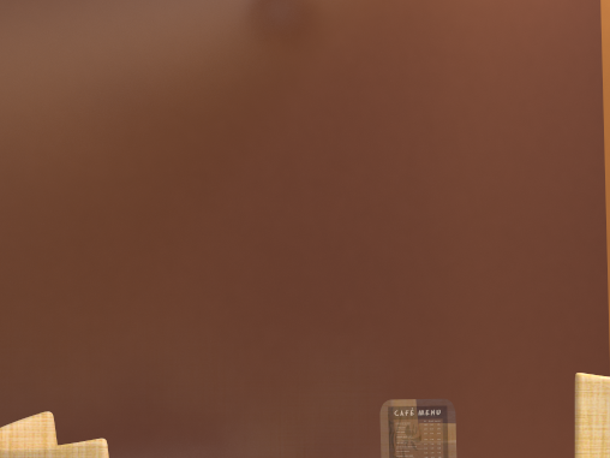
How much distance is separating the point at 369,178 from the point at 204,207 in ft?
2.39

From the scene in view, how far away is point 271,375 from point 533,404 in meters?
1.23

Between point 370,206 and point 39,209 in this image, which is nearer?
point 39,209

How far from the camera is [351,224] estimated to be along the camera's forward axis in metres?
4.44

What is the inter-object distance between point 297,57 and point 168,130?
2.08 ft

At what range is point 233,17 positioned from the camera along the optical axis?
14.2ft

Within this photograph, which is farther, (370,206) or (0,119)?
(370,206)

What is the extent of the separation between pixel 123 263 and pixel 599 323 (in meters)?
2.18

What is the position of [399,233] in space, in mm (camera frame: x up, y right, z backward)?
(-21, 400, -4509)

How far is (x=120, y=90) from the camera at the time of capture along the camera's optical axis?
13.5ft

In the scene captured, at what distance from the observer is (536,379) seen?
468 centimetres

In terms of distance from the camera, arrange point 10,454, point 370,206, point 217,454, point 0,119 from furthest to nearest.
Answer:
point 370,206
point 217,454
point 0,119
point 10,454

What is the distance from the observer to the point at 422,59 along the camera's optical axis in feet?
15.1

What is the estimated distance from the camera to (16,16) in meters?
3.96

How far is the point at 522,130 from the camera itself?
15.6 ft

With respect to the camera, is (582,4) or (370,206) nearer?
(370,206)

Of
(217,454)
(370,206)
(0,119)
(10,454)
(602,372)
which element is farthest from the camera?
(602,372)

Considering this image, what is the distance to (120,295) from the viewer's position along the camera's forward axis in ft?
13.3

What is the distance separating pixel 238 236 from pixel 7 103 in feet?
3.27

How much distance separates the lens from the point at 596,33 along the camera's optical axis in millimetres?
4897

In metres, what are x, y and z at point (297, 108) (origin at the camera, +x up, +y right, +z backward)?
(0.49, -0.03, -4.39)

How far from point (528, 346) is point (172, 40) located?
2013 millimetres

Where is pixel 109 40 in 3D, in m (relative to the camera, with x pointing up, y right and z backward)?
(0.71, -0.74, -4.10)
